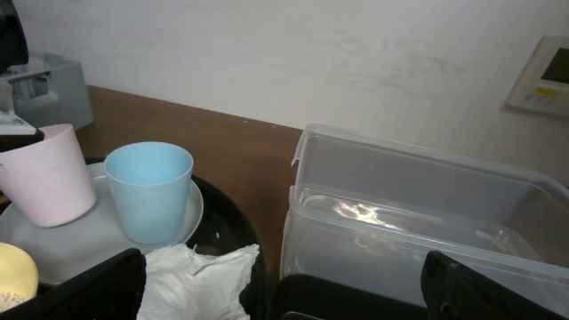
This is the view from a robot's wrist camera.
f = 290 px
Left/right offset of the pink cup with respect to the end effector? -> 20.1 centimetres left
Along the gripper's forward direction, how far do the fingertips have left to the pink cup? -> 13.9 centimetres
